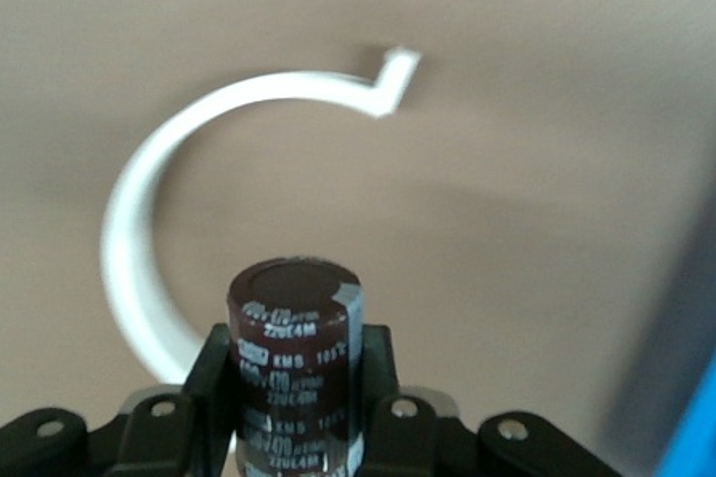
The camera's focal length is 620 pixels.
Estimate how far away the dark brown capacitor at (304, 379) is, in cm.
13.7
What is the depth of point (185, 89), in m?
0.266
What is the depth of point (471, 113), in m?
0.261
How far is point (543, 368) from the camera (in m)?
0.294
